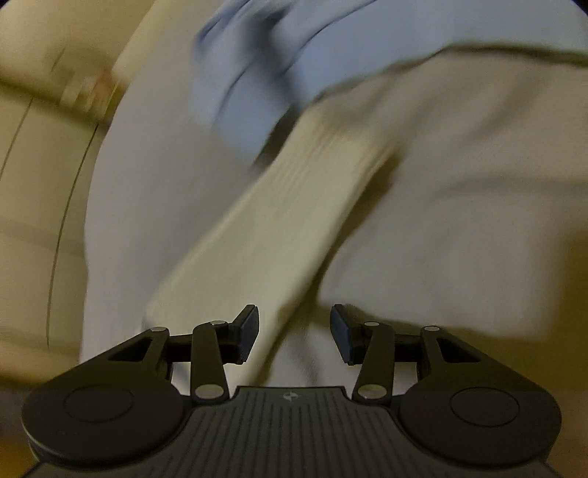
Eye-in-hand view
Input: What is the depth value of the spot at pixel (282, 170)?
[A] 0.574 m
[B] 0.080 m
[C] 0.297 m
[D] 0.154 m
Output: D
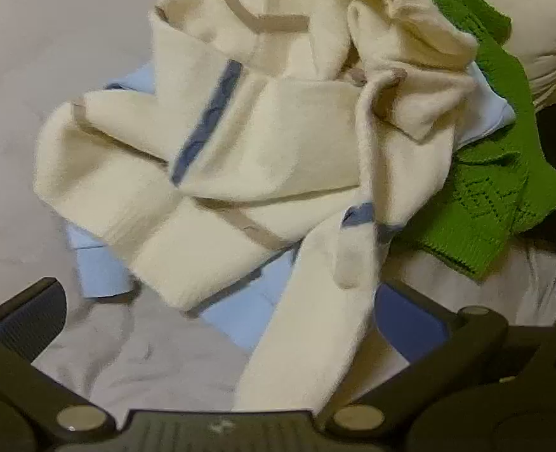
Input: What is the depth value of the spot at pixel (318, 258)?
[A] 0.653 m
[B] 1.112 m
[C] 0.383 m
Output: C
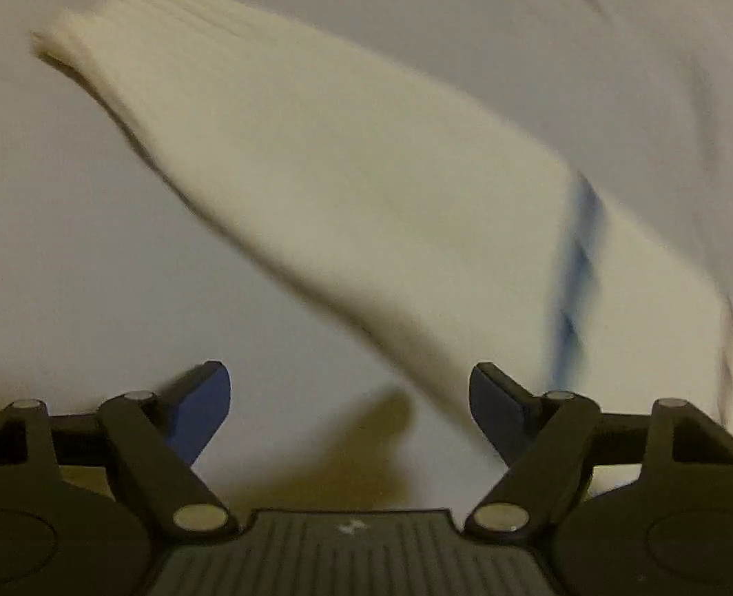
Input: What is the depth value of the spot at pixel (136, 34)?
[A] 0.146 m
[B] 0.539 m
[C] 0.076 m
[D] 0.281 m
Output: A
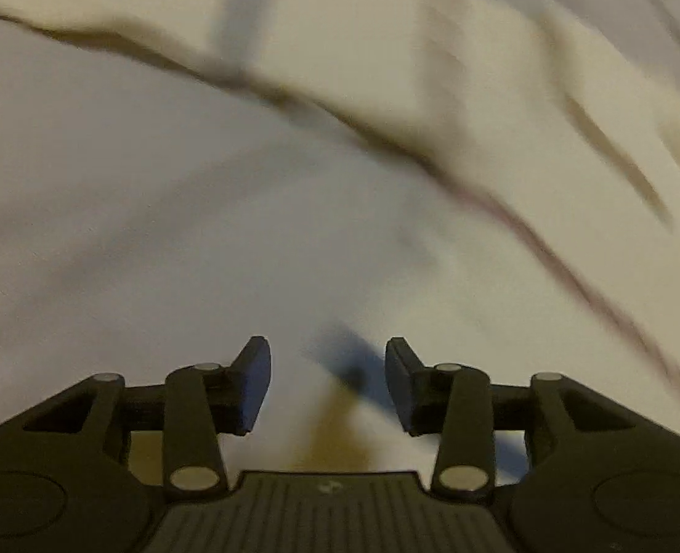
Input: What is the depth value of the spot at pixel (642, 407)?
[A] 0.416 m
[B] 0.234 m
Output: B
